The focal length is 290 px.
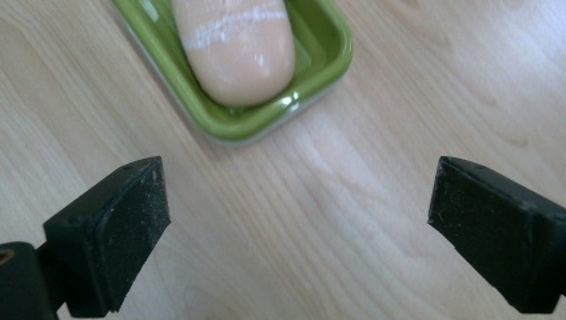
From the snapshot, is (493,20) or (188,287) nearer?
(188,287)

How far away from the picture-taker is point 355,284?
17.3cm

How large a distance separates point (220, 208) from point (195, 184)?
2.1cm

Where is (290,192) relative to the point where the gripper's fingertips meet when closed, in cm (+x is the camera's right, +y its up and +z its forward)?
(-0.4, -1.3, 6.2)

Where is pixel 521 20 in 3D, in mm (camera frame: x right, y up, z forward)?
(157, 92, 190)

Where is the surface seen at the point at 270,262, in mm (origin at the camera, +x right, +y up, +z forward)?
(-7, -61, 171)

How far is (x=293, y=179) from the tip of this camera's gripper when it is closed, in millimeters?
63

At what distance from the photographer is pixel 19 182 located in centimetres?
16.5

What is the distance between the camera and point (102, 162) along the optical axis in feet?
0.554

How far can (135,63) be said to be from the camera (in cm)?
17.5

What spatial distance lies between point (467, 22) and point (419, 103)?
0.065 metres

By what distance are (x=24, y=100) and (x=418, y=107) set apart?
0.238m

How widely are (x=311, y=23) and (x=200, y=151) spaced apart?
0.098 meters

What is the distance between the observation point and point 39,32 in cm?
17.4

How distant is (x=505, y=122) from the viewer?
0.183 metres

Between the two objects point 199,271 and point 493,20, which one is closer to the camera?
point 199,271

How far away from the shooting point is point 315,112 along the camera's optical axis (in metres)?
0.179

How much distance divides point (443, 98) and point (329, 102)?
0.074 meters

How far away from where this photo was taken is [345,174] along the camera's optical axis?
0.177 m

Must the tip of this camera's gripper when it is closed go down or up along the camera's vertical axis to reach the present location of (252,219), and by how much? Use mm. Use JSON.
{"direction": "down", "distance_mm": 29}

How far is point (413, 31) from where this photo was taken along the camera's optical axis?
0.610 feet

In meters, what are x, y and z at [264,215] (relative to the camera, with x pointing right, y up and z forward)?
(-0.010, -0.033, 0.173)

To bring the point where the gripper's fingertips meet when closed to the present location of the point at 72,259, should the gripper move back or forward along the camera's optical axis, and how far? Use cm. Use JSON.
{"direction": "back", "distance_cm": 5.4}

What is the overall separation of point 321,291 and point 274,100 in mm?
114
